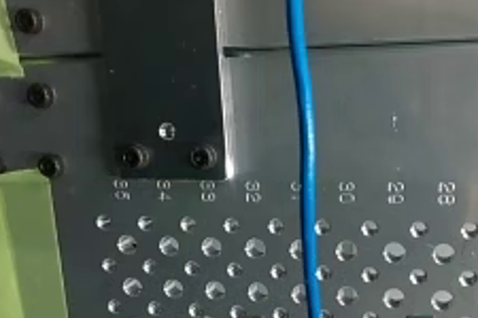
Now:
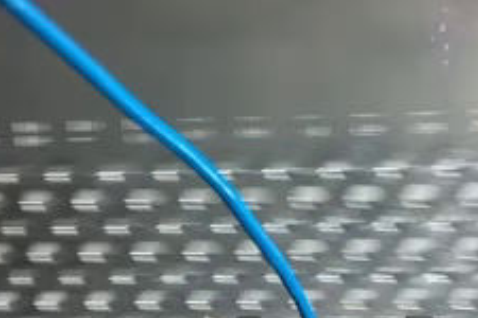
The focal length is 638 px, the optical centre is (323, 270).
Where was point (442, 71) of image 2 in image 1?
out of view
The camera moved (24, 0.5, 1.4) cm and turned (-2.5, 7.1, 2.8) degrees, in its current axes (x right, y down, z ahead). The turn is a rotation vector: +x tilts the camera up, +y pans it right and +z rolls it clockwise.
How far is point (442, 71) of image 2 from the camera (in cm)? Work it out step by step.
Same point in image 1: out of view, so can't triangulate
Depth by eye ≈ 21.2 cm
